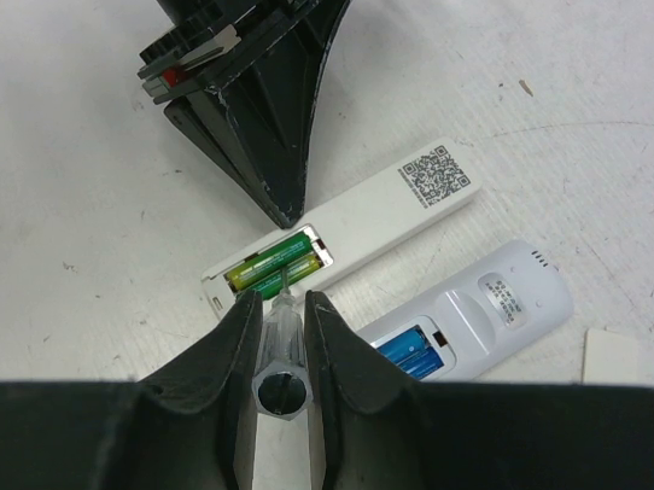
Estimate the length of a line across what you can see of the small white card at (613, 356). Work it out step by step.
Actual size ≈ 2.6 cm
Edge pixels: (584, 356), (638, 356)
Size in the image = 638 − 584 = 54 px
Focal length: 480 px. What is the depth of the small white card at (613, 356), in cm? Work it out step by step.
Distance = focal length × actual size ÷ size in the image = 480 × 2.6 ÷ 54 = 23.1 cm
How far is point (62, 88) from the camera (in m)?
0.295
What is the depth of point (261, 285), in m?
0.228
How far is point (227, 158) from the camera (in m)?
0.221
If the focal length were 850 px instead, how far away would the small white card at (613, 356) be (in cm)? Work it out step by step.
Distance = focal length × actual size ÷ size in the image = 850 × 2.6 ÷ 54 = 40.9 cm
